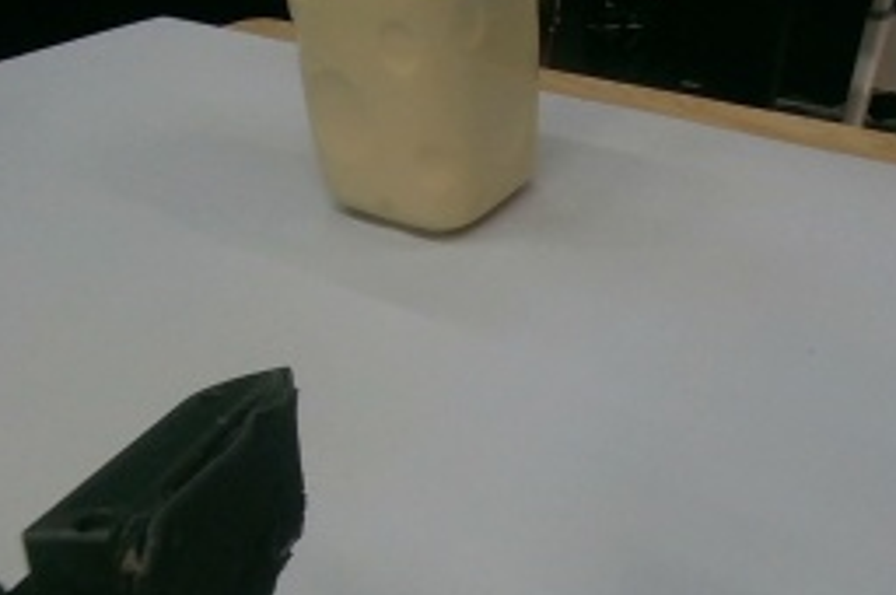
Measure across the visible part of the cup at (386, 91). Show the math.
True size ≈ 9.8 cm
Endpoints: (306, 91), (537, 91)
Size in pixels = 537 - 306 = 231 px
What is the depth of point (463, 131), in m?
0.30
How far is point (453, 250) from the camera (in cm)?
32.7
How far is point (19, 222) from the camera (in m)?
0.35
